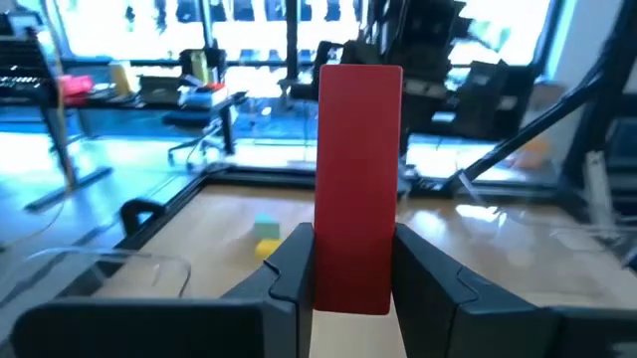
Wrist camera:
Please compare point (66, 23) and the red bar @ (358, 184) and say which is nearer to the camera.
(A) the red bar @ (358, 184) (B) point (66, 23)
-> (A) the red bar @ (358, 184)
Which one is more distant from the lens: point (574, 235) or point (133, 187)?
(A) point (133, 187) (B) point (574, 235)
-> (A) point (133, 187)
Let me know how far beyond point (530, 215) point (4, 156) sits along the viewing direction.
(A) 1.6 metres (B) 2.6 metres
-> (B) 2.6 metres
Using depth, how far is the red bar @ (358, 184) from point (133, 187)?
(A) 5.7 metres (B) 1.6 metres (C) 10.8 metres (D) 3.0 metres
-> (D) 3.0 metres
